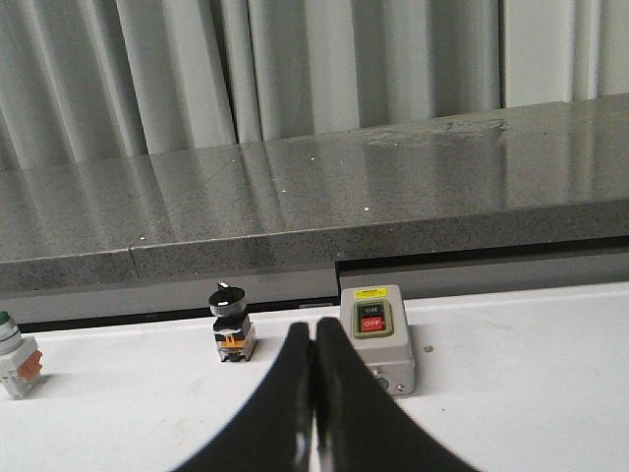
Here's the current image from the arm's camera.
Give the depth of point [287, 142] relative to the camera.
roughly 106.0 centimetres
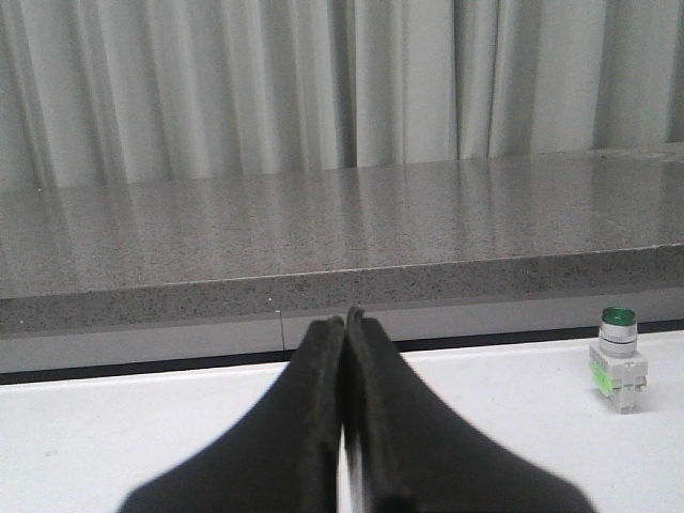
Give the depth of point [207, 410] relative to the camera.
roughly 47.2 centimetres
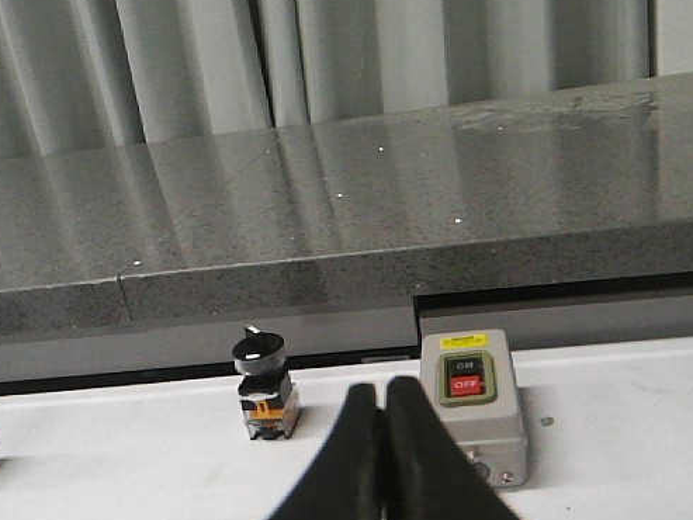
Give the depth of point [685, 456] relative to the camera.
roughly 38.7 centimetres
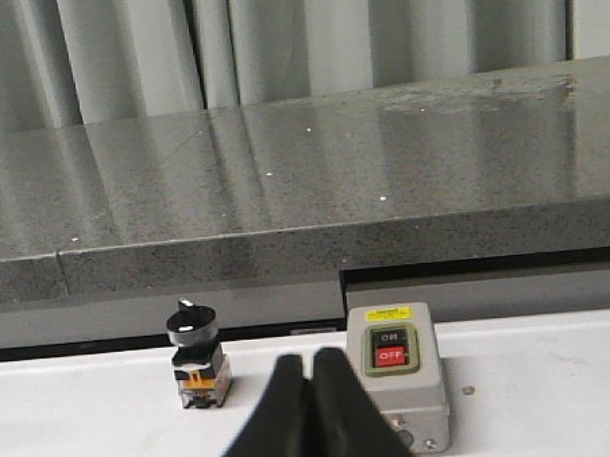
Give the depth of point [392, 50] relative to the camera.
roughly 110.6 centimetres
